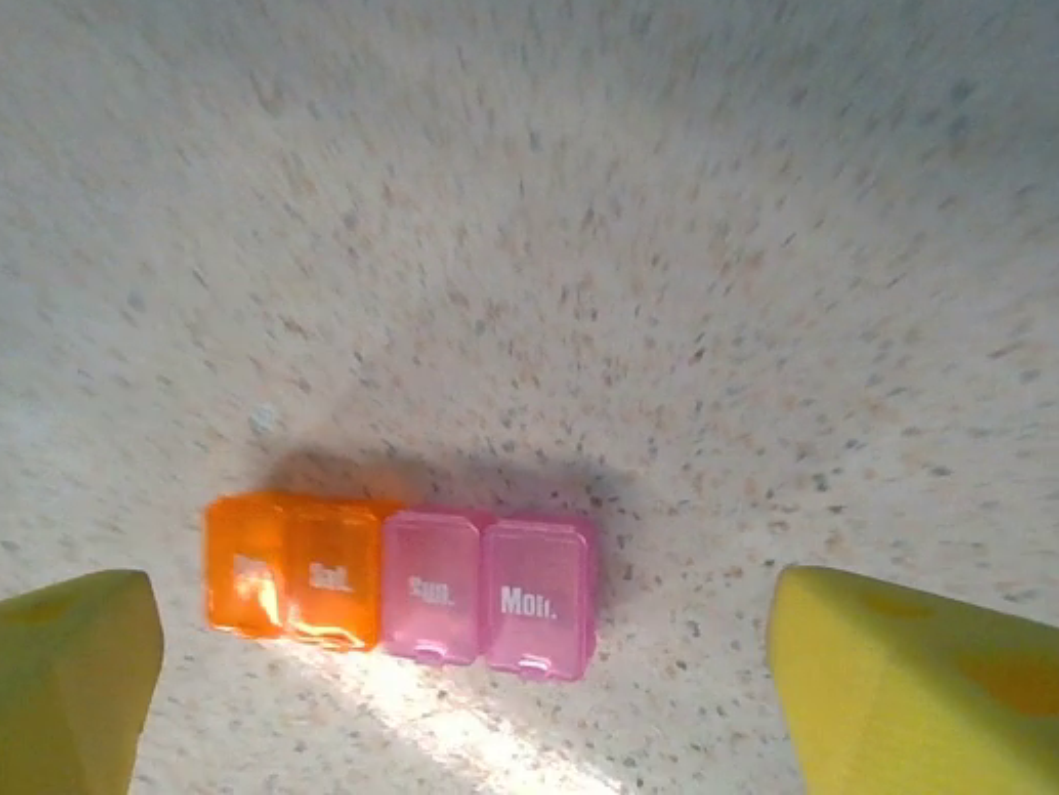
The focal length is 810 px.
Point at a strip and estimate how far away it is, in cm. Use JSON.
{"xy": [400, 580], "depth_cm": 21.9}
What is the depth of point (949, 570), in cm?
19.7
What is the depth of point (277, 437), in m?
0.259
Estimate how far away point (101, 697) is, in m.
0.079
